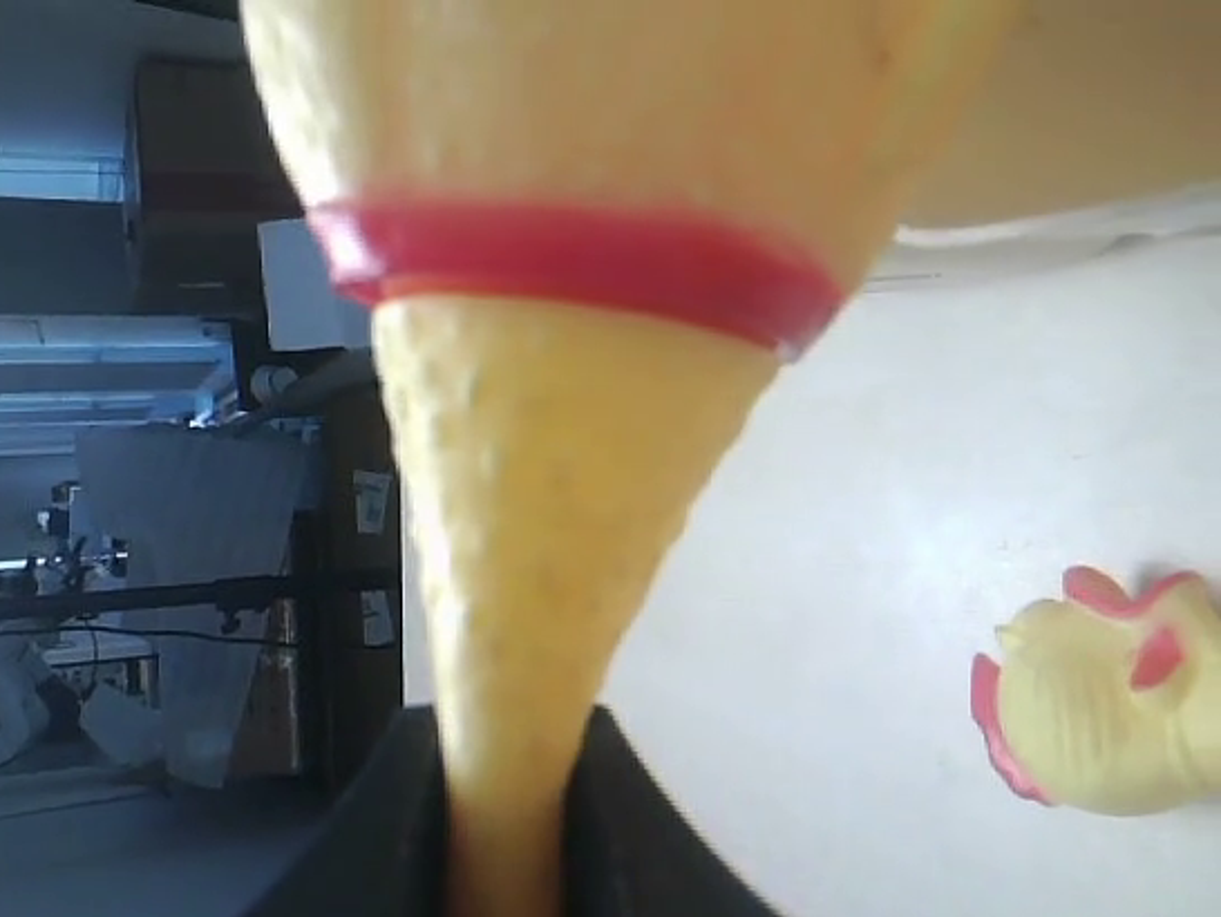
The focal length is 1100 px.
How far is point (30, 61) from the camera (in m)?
1.729
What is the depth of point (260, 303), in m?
2.201
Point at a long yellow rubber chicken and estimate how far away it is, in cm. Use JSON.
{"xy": [1099, 710], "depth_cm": 25.2}
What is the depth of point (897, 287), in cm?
35.7
